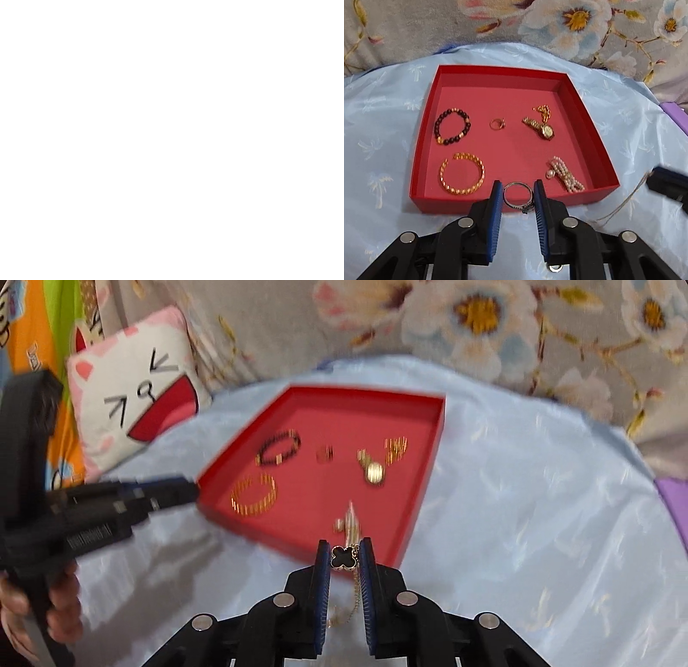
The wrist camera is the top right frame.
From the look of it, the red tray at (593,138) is 27 cm from the camera.
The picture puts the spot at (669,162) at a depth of 34 cm.
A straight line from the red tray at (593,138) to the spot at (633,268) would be 25 cm long.
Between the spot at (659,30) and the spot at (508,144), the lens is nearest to the spot at (508,144).
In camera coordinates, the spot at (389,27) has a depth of 29 cm.
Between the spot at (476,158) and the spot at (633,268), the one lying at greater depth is the spot at (476,158).
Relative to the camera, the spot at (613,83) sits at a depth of 44 cm.
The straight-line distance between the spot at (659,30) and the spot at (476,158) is 57 cm.
